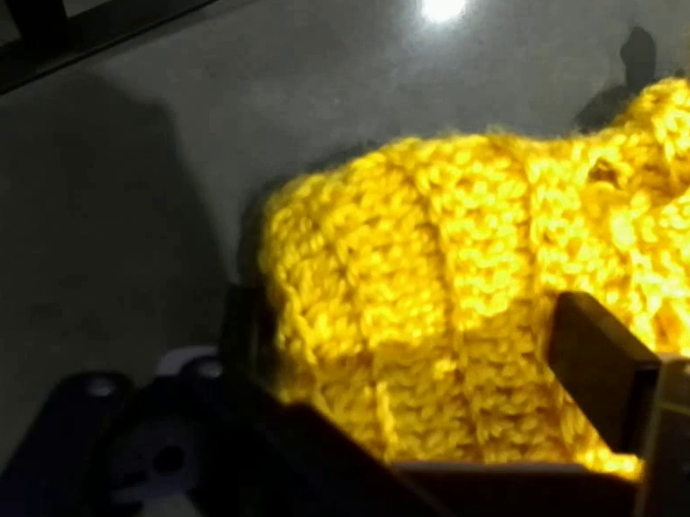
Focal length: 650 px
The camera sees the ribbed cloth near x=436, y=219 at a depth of 15.3 cm.
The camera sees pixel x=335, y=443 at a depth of 9.2 cm.
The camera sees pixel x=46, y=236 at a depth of 15.3 cm.
